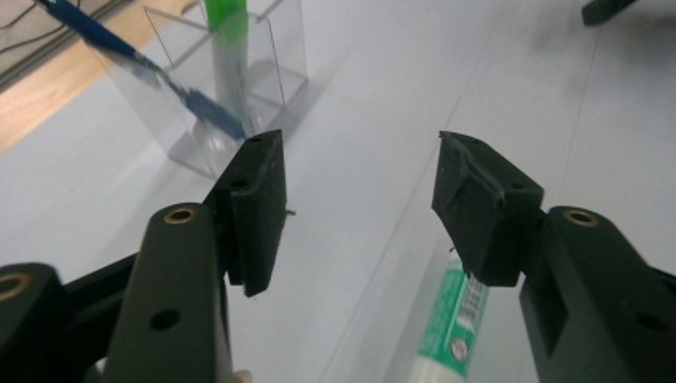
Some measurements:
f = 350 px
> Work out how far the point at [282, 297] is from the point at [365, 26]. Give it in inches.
10.9 inches
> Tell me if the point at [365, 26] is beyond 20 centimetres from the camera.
Yes
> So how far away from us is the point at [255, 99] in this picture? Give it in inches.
9.8 inches
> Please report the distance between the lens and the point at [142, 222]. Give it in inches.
9.3 inches
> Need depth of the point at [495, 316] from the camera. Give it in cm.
19.9 centimetres
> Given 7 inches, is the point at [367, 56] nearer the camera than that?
No
